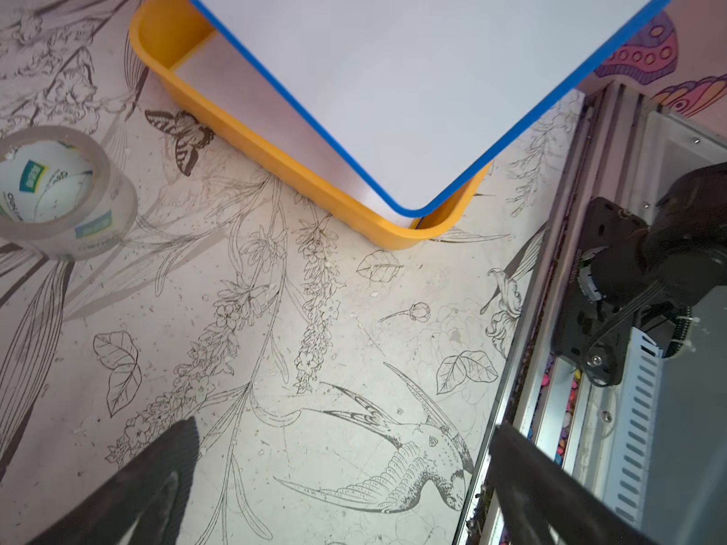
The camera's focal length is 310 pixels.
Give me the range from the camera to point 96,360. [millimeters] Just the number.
250

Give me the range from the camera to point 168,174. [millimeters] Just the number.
307

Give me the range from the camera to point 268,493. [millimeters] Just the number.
250

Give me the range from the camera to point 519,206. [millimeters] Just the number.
379

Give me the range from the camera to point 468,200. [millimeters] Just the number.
278

